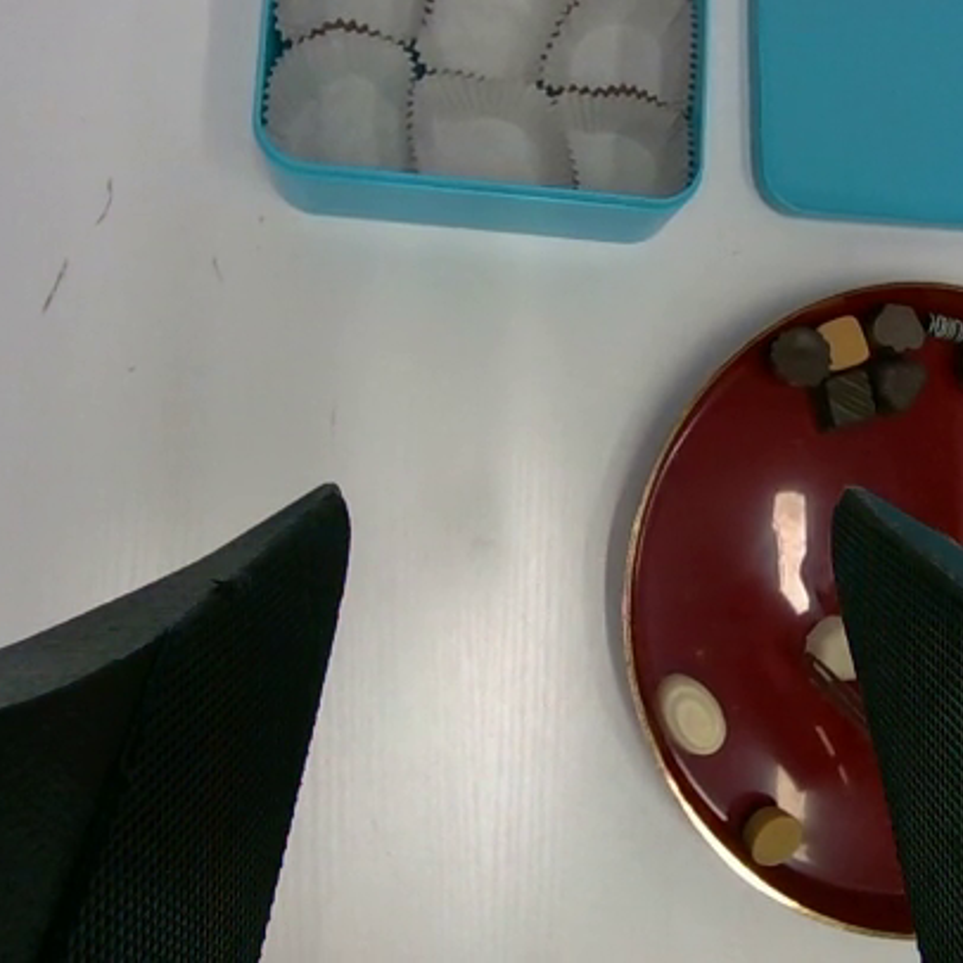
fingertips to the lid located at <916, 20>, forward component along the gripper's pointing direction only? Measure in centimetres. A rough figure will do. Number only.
38

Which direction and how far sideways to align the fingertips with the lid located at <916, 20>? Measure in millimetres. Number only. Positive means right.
+169

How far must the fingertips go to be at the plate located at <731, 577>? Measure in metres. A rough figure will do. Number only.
0.30

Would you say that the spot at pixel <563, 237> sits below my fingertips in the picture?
no

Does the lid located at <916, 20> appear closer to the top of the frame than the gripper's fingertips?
yes

